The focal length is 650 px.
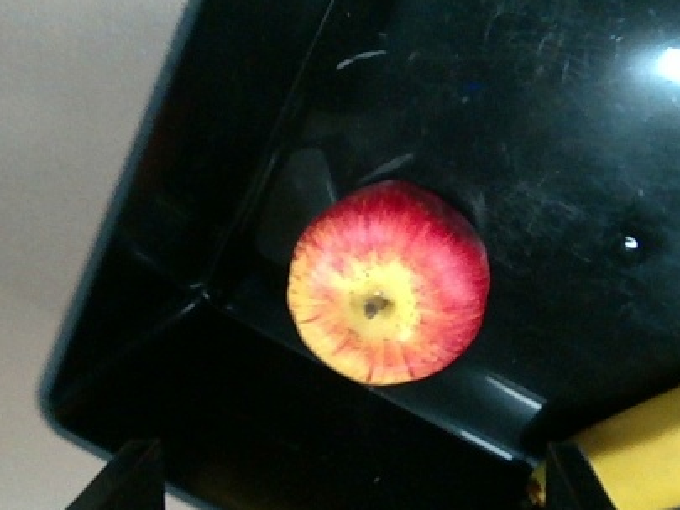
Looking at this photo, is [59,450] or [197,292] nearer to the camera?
[197,292]

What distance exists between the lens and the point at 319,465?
0.806ft

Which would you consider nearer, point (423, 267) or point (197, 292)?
point (423, 267)

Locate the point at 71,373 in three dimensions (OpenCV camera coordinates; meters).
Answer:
(-0.085, 0.038, 0.216)

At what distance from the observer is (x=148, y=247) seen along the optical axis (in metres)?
0.220

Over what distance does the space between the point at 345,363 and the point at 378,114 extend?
103mm

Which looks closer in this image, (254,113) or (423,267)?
(423,267)

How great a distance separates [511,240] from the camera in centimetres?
26.4

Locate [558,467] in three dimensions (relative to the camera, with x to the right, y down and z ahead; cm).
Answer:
(4.8, 4.6, 13.9)

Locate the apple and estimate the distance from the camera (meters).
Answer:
(390,279), 0.210 meters

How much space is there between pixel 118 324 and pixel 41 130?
0.118 m

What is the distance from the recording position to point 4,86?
29.6 cm

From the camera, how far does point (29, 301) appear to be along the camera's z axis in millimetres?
325

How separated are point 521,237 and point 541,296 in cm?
2.7

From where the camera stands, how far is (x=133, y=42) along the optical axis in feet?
0.911

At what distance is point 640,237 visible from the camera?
252 mm

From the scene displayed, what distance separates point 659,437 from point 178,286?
0.650 feet

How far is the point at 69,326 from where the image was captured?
0.650 feet
